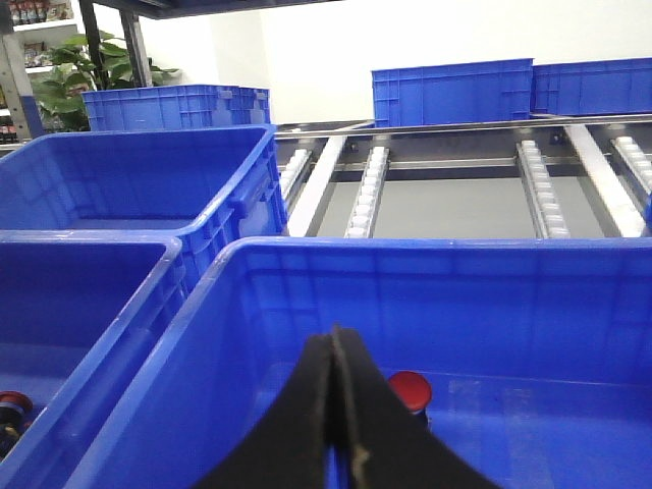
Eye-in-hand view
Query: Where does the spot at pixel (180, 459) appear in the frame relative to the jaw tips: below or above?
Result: below
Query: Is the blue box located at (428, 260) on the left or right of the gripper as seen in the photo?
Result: right
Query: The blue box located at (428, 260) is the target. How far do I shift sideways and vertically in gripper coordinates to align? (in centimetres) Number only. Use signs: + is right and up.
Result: 9.1, -10.5
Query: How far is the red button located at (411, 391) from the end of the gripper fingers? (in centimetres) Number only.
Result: 31.5
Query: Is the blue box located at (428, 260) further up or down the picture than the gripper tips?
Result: up
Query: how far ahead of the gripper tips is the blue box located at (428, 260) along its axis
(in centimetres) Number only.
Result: 30.3
